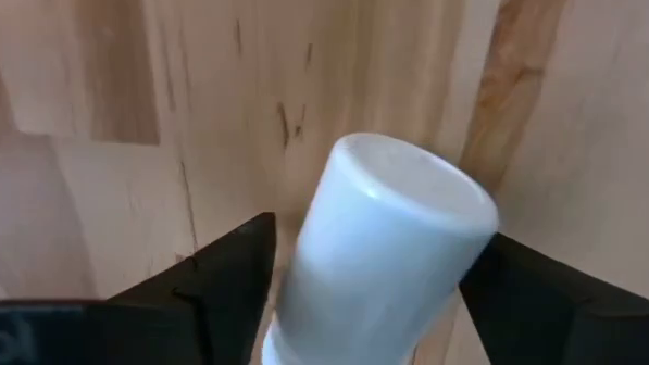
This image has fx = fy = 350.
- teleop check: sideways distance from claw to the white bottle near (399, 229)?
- right 0.3 cm
